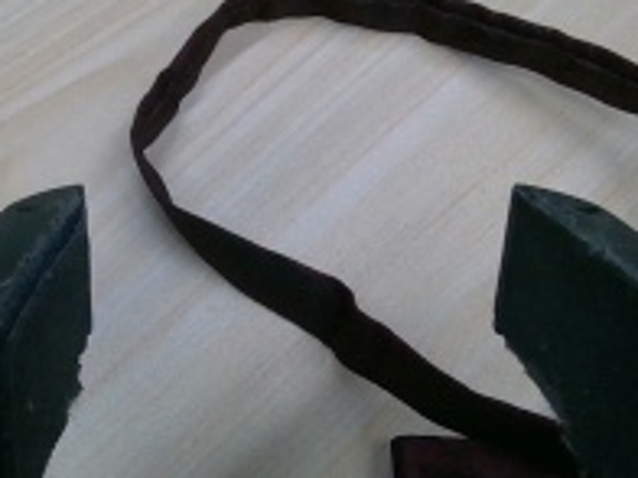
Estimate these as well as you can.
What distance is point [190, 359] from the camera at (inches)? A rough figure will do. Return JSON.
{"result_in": 6}
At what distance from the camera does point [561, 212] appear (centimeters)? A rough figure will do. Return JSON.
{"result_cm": 9}
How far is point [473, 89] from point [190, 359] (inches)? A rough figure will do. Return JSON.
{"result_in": 4}
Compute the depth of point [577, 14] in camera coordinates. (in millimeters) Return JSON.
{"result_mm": 206}
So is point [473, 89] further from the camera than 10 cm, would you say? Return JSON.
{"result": true}
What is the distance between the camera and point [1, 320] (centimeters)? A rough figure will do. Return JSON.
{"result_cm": 7}
